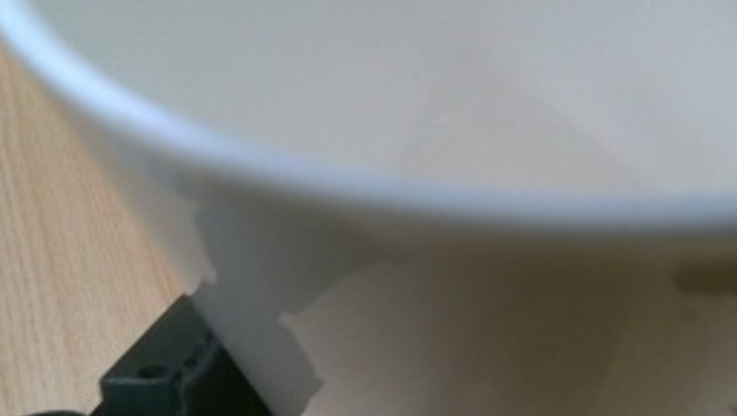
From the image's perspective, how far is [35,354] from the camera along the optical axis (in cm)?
16.5

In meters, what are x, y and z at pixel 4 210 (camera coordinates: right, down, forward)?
(-0.109, 0.001, 0.200)

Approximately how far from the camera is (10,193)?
20.4 centimetres

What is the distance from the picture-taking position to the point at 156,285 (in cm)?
17.5

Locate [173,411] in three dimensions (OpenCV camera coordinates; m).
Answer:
(-0.020, 0.022, 0.067)

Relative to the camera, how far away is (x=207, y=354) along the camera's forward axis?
0.239ft

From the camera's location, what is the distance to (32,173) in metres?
0.209

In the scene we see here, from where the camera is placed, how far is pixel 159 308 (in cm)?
17.0

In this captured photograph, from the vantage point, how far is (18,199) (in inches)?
7.96

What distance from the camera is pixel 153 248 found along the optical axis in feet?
0.602

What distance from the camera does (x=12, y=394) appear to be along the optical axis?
15.7 centimetres
